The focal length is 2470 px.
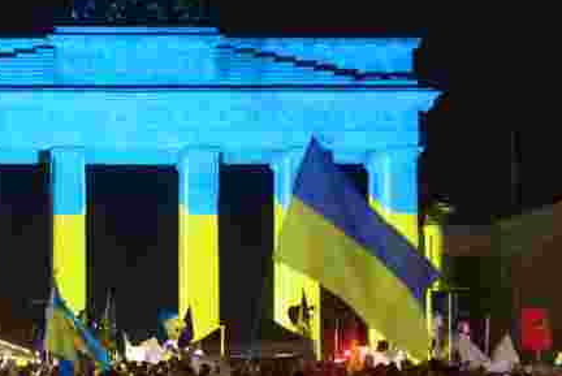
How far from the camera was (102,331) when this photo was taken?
62.1 metres

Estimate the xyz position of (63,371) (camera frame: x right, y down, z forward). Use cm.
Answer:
(-216, 182, 2437)

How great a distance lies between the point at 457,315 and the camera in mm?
74447

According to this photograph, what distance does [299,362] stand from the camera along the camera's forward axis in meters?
39.6

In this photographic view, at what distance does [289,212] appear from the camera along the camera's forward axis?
907 inches

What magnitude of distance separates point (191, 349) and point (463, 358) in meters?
15.7

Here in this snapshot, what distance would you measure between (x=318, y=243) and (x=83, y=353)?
12.0 m

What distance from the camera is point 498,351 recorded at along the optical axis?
37.3 meters

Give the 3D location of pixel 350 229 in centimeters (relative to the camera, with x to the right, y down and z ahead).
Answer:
(64, 38, 2266)

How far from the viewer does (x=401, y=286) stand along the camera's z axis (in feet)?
73.4

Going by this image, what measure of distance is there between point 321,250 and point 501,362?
47.0ft

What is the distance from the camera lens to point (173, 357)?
4875 centimetres

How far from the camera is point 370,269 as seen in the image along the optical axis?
2248cm

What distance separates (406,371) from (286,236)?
6678 millimetres

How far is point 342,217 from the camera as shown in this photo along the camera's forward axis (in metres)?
22.7

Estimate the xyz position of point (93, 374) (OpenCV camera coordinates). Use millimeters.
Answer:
(-2607, 2584, 34195)
